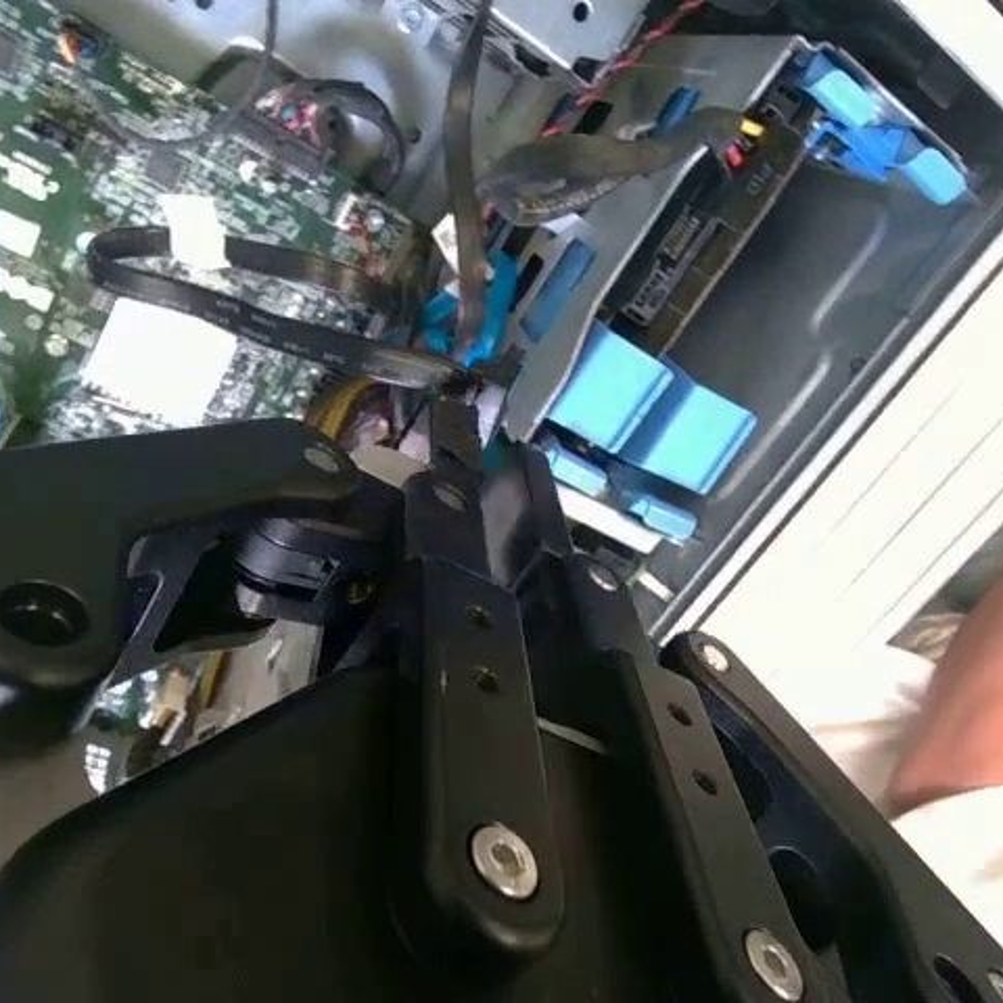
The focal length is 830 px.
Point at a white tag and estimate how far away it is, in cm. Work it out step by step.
Pixel: (191, 214)
Edges: (170, 237), (221, 226)
Size in pixels = sqrt((221 - 170)^2 + (237 - 226)^2) = 52 px
Physical size: about 1.3 cm
Depth = focal length * physical size / size in pixels = 830 * 1.3 / 52 = 20.8 cm
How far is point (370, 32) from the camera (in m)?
0.286
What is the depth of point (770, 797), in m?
0.100
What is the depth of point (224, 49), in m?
0.280
